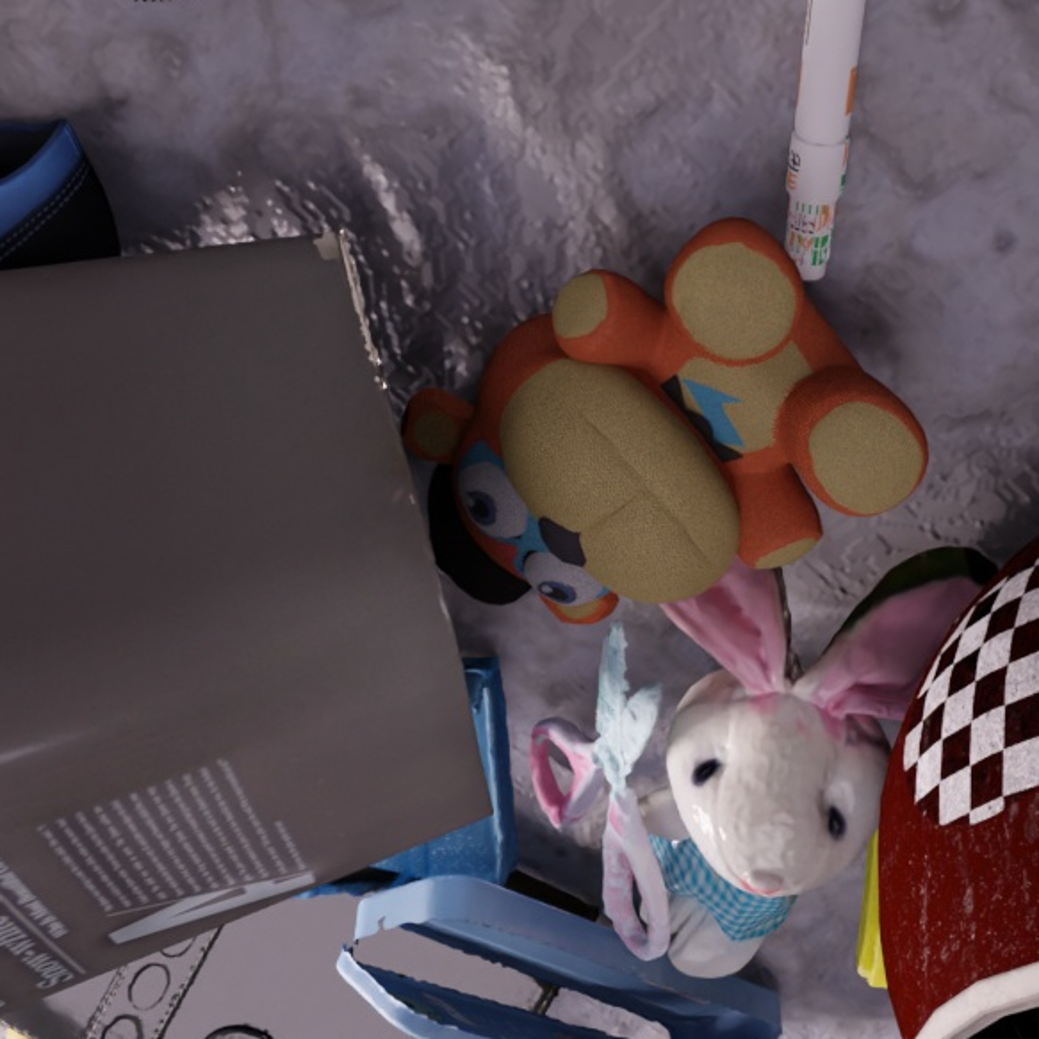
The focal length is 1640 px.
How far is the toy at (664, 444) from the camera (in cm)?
51.0
